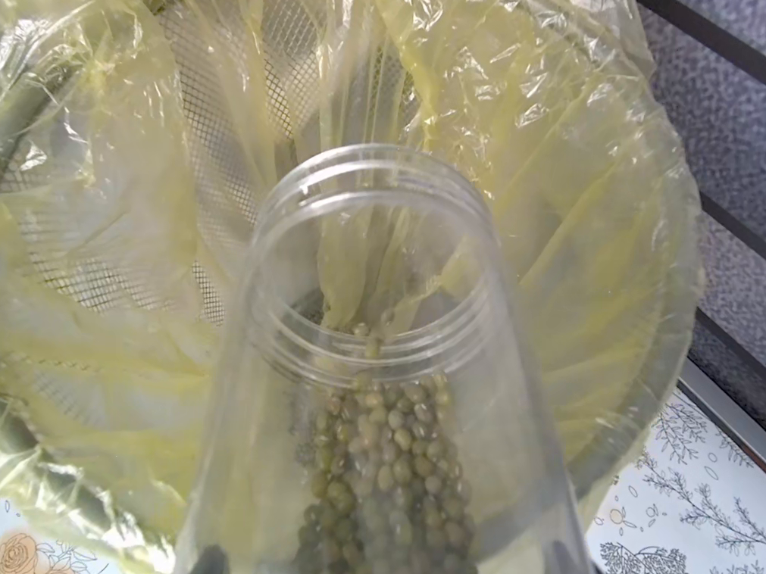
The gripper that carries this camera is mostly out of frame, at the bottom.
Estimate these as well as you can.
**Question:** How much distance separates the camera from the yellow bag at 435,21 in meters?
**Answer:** 0.223 m.

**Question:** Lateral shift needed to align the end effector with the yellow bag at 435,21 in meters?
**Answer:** Around 0.023 m right.

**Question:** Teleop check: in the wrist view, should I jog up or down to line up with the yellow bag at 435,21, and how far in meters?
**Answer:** About 0.084 m up.

